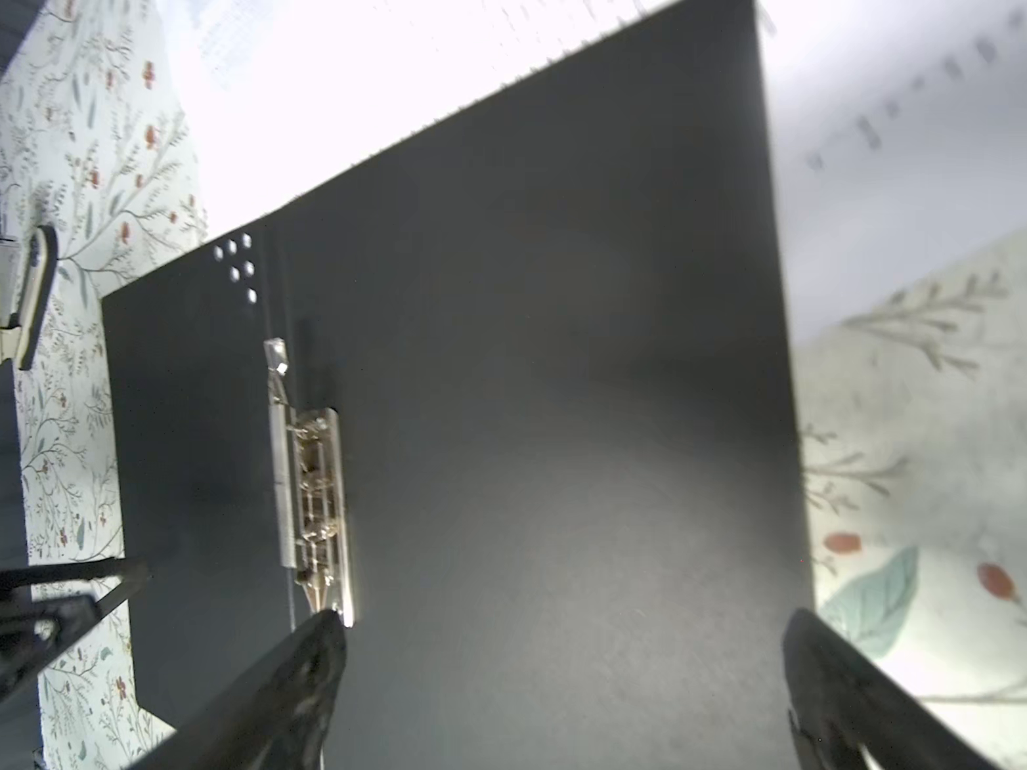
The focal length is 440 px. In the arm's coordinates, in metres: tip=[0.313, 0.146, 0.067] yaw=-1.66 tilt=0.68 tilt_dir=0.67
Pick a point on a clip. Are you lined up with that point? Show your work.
Clip: at (313, 478)
Going straight down, the gripper lands at: (648, 549)
Error right in the image ≈ -0.169 m
Error up in the image ≈ 0.008 m
Image right, in the arm's axes = (cos(yaw), sin(yaw)) = (cos(-1.66), sin(-1.66)) = (-0.089, -0.996)
Image up, in the arm's axes = (-sin(yaw), cos(yaw)) = (0.996, -0.089)
Move = error right * image right + error up * image up = -0.169 * (-0.089, -0.996) + 0.008 * (0.996, -0.089) = (0.023, 0.168) m
Target = tip + move = (0.313, 0.146) + (0.023, 0.168) = (0.336, 0.314) m
Length of the move = sqrt(0.023^2 + 0.168^2) = 0.170 m
Lined up (within 0.02 m)? 0.170 >= 0.02, so no
